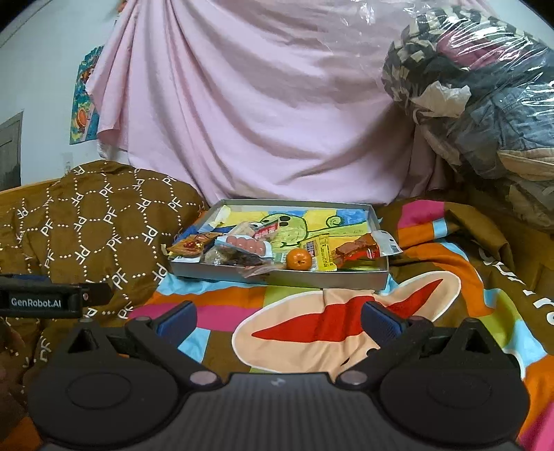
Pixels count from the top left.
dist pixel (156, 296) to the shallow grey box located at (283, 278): 0.215 m
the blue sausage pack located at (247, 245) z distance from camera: 0.383 m
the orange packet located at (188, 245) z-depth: 0.412 m
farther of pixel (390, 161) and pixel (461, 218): Pixel (390, 161)
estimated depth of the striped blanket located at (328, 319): 0.320 m
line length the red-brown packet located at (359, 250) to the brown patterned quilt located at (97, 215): 0.489 m
